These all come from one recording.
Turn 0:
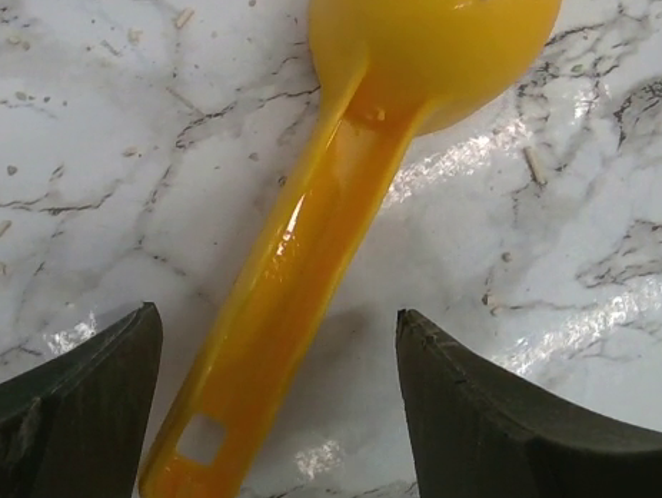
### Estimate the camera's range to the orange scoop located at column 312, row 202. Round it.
Roughly 0.14 m.

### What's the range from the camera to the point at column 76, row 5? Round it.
Close to 0.14 m.

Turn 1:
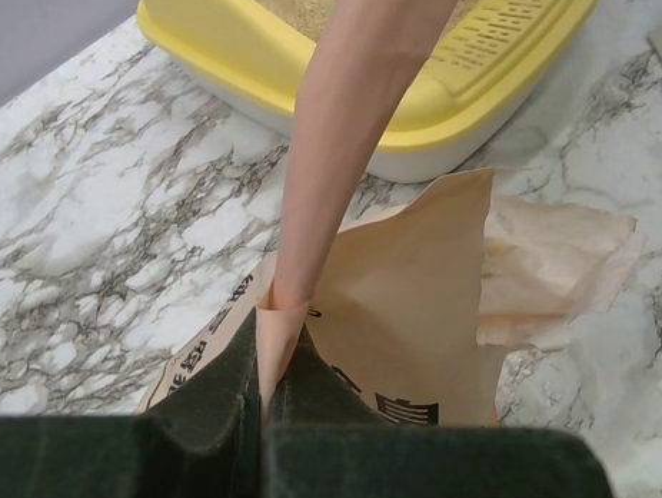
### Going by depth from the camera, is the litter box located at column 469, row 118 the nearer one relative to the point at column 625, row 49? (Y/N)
Y

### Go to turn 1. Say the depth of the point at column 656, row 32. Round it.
Estimated at 0.47 m.

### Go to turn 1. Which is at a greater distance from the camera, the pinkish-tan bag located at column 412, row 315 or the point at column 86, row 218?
The point at column 86, row 218 is the more distant one.

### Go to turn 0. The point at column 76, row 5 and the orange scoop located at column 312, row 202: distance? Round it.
It's about 0.08 m.

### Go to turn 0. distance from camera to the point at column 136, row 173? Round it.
0.15 m.

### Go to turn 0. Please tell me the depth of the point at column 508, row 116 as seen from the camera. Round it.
Roughly 0.17 m from the viewpoint.

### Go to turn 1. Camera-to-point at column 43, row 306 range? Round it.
0.46 m or so.

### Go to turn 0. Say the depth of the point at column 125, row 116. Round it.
About 0.15 m.

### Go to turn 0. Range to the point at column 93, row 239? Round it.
It's about 0.15 m away.

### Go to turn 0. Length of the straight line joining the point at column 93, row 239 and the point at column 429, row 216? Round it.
I'd say 0.09 m.

